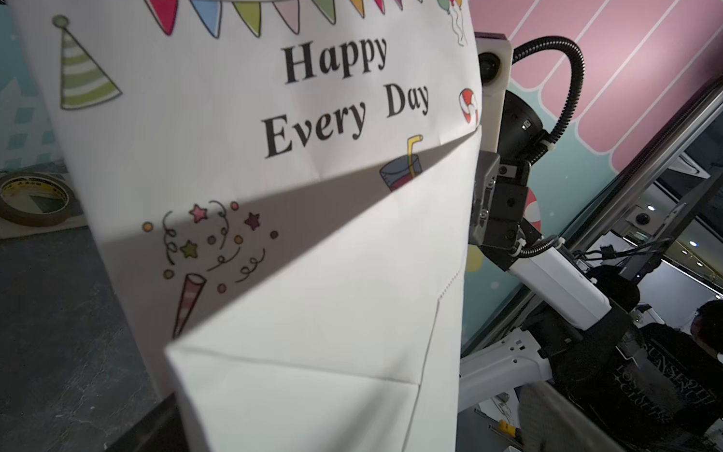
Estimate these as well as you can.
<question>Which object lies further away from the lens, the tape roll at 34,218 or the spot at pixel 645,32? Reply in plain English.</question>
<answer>Comparing the spot at pixel 645,32 and the tape roll at 34,218, the more distant object is the spot at pixel 645,32.</answer>
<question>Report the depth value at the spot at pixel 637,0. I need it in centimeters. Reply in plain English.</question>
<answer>The spot at pixel 637,0 sits 57.0 cm from the camera.</answer>
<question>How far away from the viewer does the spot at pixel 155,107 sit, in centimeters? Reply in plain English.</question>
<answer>The spot at pixel 155,107 sits 10.3 cm from the camera.</answer>
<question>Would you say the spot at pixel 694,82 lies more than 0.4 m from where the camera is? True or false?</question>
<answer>true</answer>
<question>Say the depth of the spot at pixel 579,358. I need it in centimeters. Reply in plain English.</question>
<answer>The camera sees the spot at pixel 579,358 at a depth of 44.8 cm.</answer>
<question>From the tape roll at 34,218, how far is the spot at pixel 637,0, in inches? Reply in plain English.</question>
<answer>The tape roll at 34,218 and the spot at pixel 637,0 sit about 41.6 in from each other.</answer>
